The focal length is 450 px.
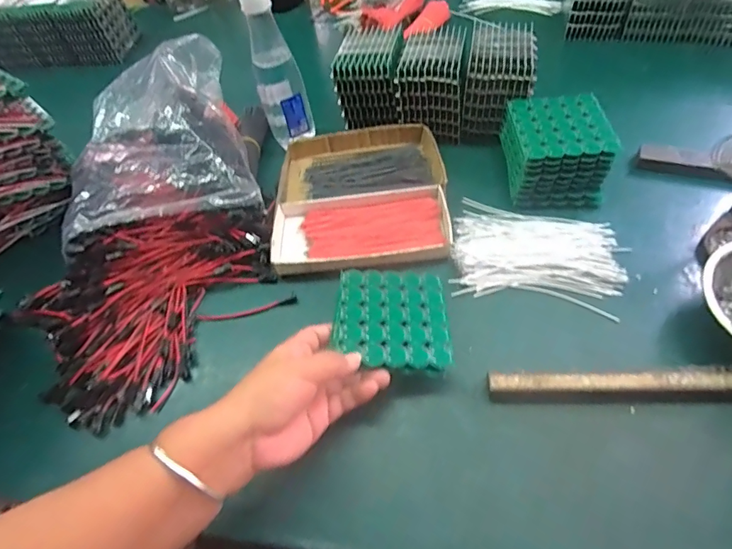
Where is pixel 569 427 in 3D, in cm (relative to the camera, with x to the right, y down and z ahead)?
(15.8, 11.8, 34.4)

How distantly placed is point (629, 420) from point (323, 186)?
389mm

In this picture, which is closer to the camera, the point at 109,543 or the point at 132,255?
the point at 109,543

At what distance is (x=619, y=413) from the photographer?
34.6 cm

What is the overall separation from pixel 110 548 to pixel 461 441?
0.784 ft

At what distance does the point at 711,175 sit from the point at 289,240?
455 millimetres

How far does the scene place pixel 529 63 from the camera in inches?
19.93

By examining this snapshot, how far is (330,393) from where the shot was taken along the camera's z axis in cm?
36.0

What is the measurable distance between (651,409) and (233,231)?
41.9 cm

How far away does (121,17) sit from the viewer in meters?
0.827

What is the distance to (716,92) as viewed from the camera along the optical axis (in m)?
0.570

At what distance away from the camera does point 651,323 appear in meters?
0.391

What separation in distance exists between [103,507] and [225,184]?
319mm

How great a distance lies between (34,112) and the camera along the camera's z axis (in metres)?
0.532

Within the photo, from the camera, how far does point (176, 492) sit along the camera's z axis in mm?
280

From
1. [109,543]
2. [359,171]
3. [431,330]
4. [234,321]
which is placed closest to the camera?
[109,543]

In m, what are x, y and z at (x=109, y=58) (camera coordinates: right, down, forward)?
(-0.472, -0.399, 0.847)

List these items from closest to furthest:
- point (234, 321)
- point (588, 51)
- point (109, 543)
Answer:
point (109, 543), point (234, 321), point (588, 51)

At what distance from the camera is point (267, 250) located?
47.9cm

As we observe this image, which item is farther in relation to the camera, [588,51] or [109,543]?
[588,51]

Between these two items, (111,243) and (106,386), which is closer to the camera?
(106,386)

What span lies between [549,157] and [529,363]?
21.1 centimetres

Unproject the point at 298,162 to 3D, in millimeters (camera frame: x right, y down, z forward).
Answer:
(-87, -144, 581)
